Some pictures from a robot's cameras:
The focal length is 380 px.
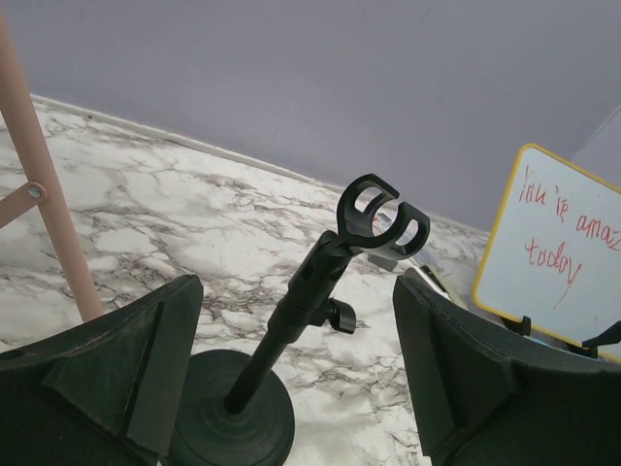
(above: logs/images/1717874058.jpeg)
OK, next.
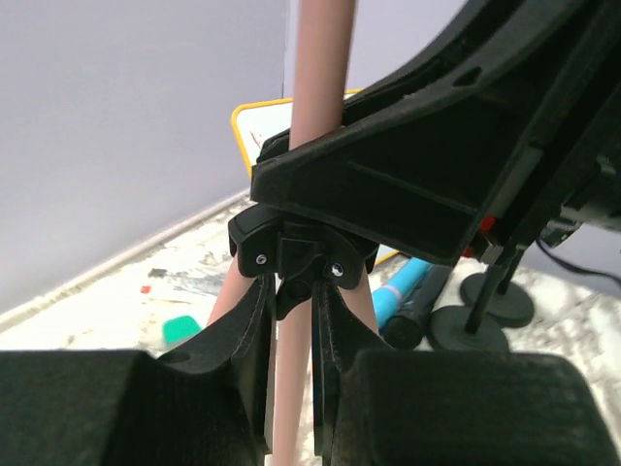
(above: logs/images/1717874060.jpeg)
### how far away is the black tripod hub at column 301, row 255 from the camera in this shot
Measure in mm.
The depth is 149 millimeters.

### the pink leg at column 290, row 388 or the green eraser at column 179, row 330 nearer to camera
The pink leg.

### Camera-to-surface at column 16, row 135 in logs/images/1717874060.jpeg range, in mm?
Around 424 millimeters.

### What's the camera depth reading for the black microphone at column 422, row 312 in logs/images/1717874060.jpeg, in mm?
The camera is 501 millimeters from the black microphone at column 422, row 312 in logs/images/1717874060.jpeg.

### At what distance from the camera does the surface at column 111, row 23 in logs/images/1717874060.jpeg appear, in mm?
470 millimeters, roughly.

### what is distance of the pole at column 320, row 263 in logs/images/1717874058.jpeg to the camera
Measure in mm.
The camera is 201 millimeters from the pole at column 320, row 263 in logs/images/1717874058.jpeg.

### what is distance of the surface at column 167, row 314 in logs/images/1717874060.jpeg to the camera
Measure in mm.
That's 510 millimeters.

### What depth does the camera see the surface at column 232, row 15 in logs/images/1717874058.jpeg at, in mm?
That's 544 millimeters.

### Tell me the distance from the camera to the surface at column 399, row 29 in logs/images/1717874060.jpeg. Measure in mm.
About 649 millimeters from the camera.

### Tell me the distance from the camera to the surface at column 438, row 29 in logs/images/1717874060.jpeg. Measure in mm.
Its depth is about 619 millimeters.

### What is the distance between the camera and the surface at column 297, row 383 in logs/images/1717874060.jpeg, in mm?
About 215 millimeters from the camera.

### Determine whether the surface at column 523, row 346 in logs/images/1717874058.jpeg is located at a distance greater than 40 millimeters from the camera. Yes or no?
yes

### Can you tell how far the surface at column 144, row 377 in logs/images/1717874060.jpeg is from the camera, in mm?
It's 36 millimeters away.

